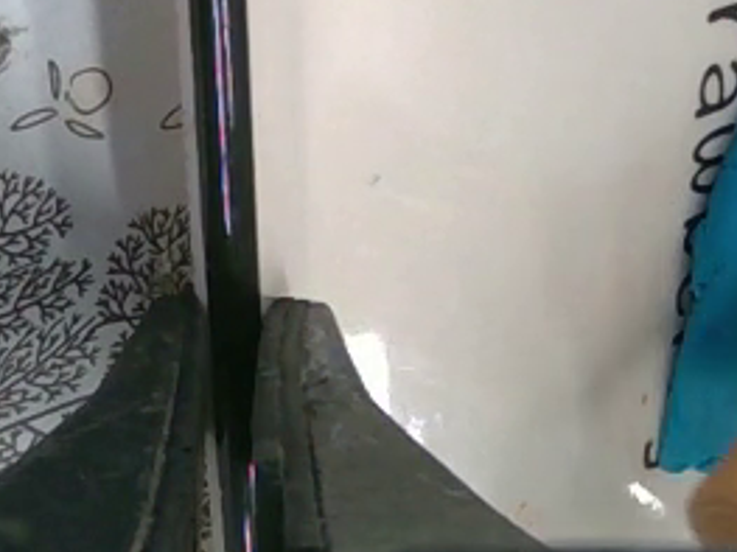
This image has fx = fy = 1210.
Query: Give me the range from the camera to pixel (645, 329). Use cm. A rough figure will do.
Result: Relative to the camera, pixel (645, 329) sits at a depth of 21 centimeters.
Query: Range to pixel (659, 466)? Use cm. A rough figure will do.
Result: From the lens, pixel (659, 466) is about 23 centimeters away.
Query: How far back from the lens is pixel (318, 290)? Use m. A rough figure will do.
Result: The distance from the camera to pixel (318, 290) is 0.16 meters.
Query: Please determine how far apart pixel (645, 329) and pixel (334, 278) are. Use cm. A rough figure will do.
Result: The 3D distance between pixel (645, 329) and pixel (334, 278) comes to 7 centimeters.
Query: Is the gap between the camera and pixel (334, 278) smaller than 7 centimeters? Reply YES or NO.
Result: NO
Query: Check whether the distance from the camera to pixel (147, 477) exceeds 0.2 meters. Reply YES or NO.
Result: NO
